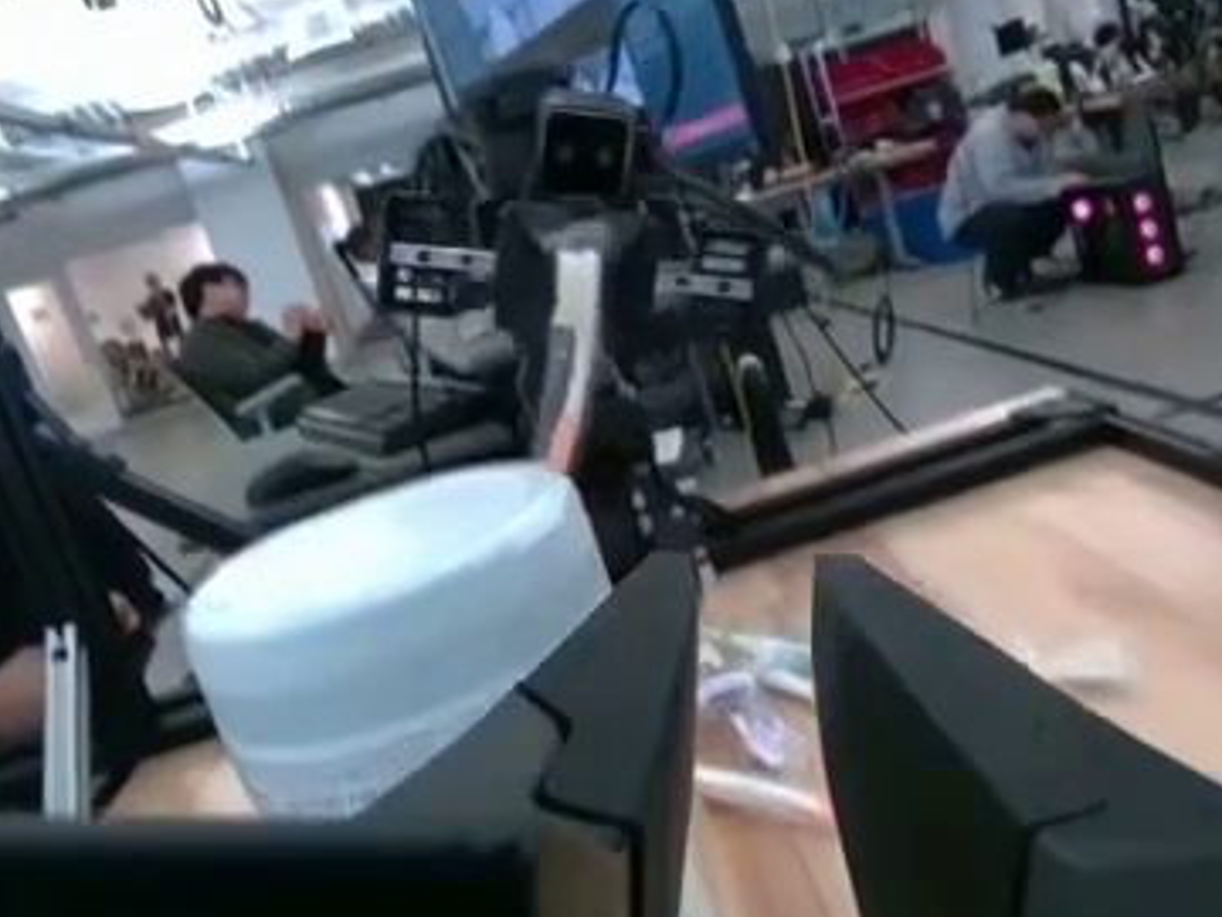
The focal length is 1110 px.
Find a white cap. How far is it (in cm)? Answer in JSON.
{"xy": [371, 623], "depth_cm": 24.4}
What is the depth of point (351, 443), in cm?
128.6
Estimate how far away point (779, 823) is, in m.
0.48
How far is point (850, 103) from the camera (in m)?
5.41
